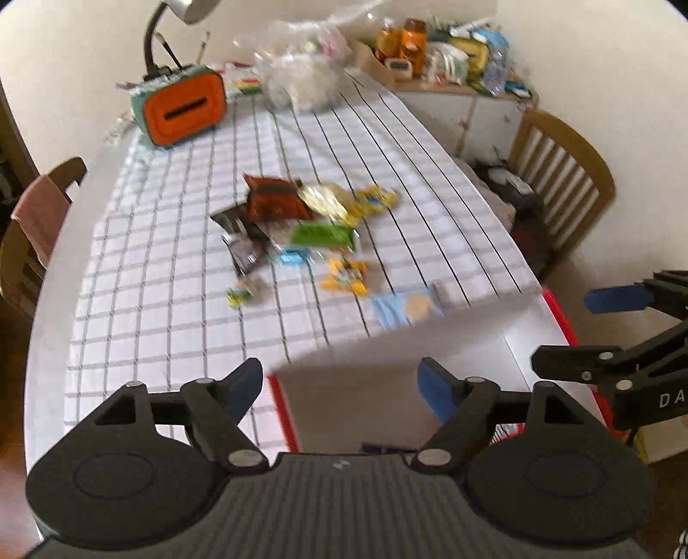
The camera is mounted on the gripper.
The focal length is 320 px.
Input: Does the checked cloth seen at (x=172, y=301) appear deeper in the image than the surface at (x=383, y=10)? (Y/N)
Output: N
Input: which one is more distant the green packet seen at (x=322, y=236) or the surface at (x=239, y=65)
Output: surface at (x=239, y=65)
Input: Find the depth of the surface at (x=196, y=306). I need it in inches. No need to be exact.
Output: 15
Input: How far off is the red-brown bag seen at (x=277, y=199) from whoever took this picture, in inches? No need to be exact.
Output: 17
